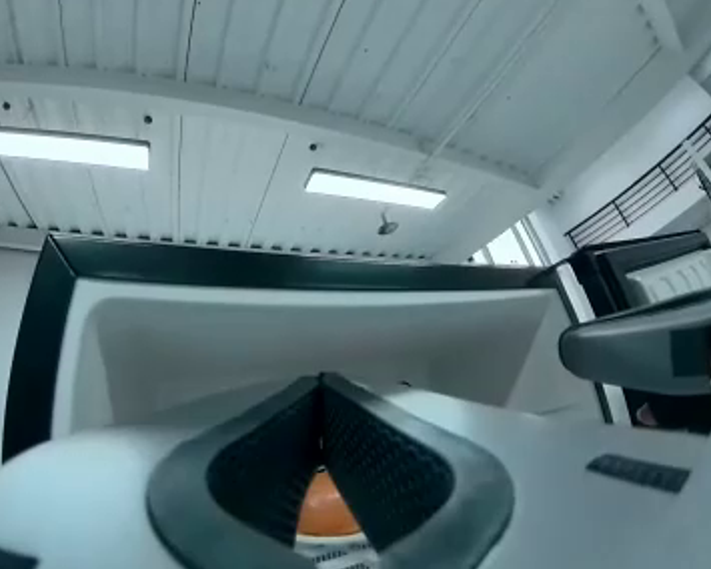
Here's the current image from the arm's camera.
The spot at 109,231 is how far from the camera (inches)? 92.8 inches
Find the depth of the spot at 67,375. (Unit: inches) 3.5 inches
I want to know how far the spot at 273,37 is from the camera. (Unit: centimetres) 122.0 centimetres
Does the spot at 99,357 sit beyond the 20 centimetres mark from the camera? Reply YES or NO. NO
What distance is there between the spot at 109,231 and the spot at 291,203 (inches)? 73.3 inches
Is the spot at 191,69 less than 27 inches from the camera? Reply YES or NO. NO
